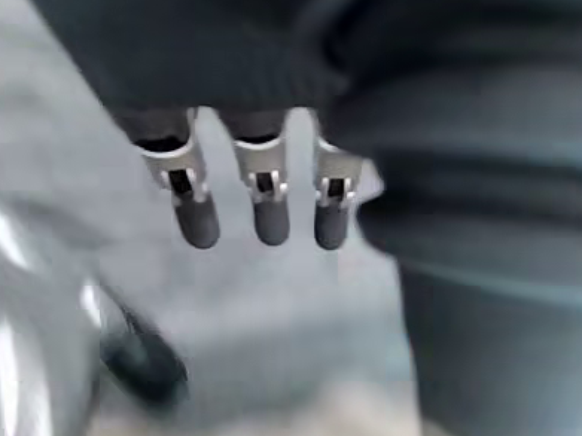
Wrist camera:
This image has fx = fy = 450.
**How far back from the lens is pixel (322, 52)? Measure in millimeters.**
72 millimeters

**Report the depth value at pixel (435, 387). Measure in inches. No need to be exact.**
3 inches

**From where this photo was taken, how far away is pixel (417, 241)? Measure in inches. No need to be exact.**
3 inches

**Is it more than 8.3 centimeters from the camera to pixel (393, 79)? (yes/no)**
No

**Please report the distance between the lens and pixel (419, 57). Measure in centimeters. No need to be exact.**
6 centimeters

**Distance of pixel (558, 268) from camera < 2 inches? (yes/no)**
No

